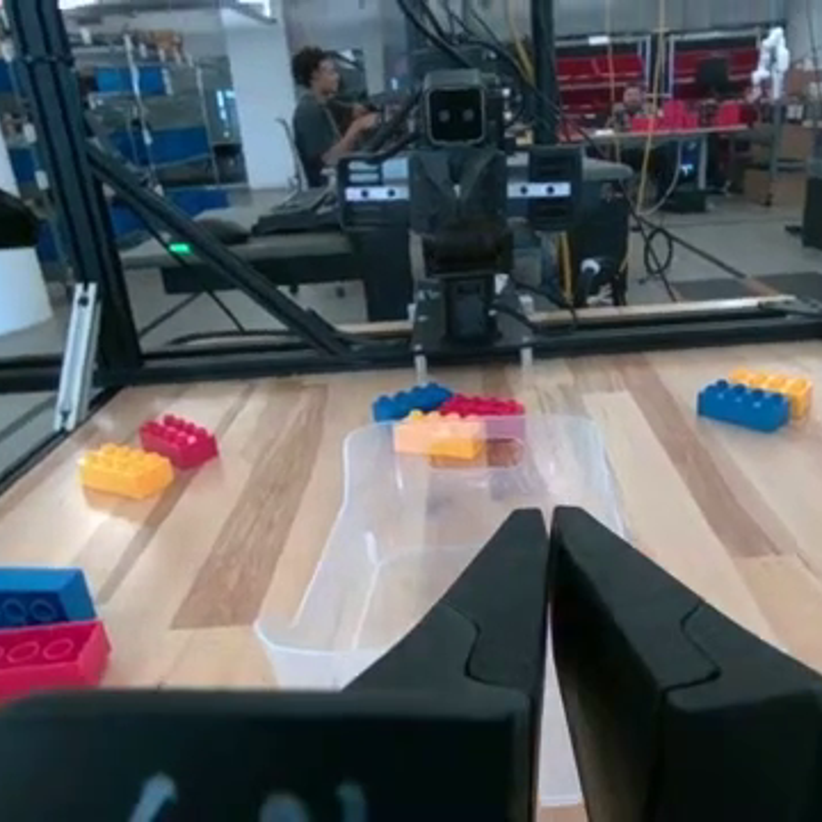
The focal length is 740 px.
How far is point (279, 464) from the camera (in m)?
0.562
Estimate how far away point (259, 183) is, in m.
5.074
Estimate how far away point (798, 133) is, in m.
5.274
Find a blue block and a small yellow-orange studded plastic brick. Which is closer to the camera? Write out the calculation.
Blue block: pixel (7, 597), depth ≈ 37.4 cm
Small yellow-orange studded plastic brick: pixel (131, 471), depth ≈ 52.6 cm
Depths: 37.4 < 52.6
Closer to the camera: blue block
